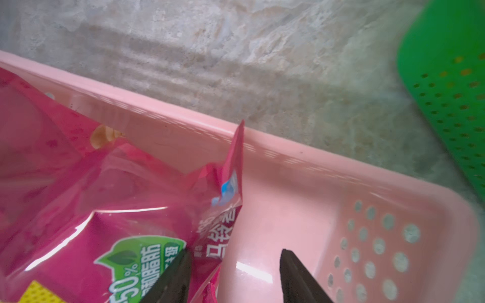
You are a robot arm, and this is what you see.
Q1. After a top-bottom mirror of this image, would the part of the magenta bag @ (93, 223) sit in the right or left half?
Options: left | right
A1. left

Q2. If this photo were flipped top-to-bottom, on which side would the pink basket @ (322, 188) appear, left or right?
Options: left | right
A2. right

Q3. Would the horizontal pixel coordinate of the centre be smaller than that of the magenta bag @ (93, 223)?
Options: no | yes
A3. no

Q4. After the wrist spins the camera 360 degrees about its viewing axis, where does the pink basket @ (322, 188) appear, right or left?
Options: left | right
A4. right

